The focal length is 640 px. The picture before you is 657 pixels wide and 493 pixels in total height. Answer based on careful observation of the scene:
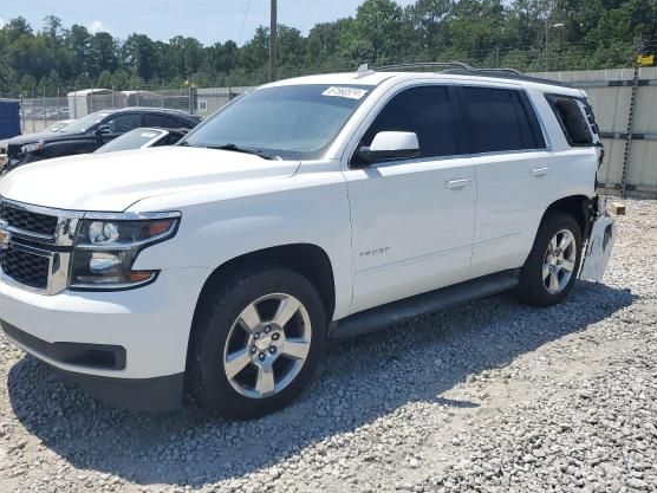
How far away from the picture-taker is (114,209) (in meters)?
3.00

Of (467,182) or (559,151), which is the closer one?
(467,182)

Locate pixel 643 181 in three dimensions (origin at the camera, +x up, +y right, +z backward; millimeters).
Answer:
(1195, 5798, -11839)

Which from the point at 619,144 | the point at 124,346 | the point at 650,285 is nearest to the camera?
the point at 124,346

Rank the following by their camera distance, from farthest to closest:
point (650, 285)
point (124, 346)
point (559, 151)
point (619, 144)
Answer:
point (619, 144), point (650, 285), point (559, 151), point (124, 346)

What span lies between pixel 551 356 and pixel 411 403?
137 centimetres

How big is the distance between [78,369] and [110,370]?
0.17m

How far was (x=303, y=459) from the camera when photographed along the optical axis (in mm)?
3232

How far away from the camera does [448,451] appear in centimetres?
334

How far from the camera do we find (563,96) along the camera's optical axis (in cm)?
574

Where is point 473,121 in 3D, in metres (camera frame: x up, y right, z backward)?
(0.93, 1.08, -4.78)

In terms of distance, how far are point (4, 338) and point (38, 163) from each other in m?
1.46

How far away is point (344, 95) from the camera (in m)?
4.22

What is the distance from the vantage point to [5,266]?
3.45 metres

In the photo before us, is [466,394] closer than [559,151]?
Yes

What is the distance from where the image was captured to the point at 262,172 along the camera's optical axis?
140 inches

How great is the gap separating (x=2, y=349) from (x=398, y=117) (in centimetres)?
320

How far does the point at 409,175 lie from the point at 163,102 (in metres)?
23.7

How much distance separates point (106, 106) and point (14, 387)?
1101 inches

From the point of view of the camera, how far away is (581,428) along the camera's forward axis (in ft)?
11.8

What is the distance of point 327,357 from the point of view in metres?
4.49

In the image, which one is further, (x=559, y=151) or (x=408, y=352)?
(x=559, y=151)

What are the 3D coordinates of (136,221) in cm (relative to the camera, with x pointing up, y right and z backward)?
(12, -90, -299)
